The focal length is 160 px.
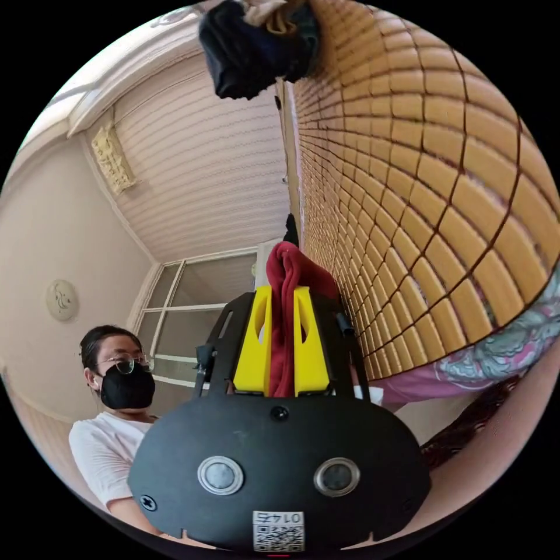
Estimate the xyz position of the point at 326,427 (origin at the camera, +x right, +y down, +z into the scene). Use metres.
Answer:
(0.014, 0.045, 0.039)

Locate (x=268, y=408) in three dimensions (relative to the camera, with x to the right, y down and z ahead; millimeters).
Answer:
(-4, 40, 45)

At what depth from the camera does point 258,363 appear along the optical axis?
0.07m

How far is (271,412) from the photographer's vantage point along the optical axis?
0.144 ft

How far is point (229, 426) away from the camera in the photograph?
39mm

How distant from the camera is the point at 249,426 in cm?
4.0

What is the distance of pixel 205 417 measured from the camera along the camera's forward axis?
0.133 ft

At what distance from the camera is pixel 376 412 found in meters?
0.04

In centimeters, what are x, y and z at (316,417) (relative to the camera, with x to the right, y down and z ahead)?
(1.1, 4.2, 4.2)

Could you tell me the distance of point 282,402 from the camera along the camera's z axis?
47mm

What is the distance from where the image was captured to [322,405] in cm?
4.5

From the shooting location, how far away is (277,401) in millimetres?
47
